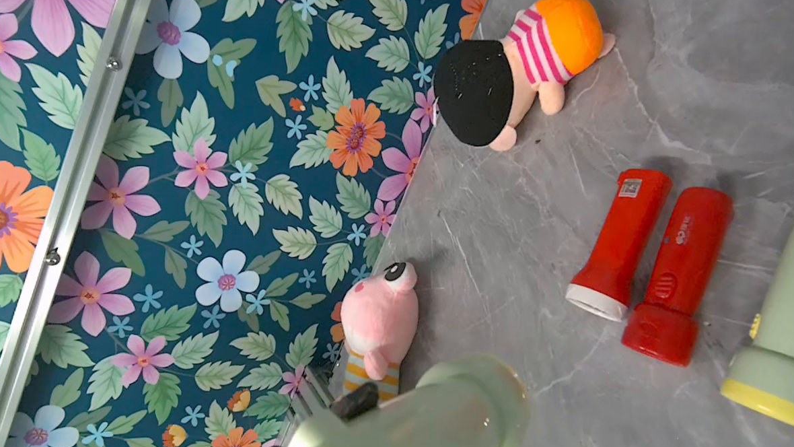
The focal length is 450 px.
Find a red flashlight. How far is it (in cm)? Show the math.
Location: (662, 329)
Endpoints: (653, 356), (709, 188)
Span in pixels = sqrt((709 - 653)^2 + (356 - 188)^2) = 177 px
Physical span ≈ 11.7 cm
Distance from the camera = focal length * physical span / span in pixels = 450 * 11.7 / 177 = 29.7 cm
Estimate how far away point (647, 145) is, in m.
0.395
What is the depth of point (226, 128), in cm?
56.3
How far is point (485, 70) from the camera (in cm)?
45.3
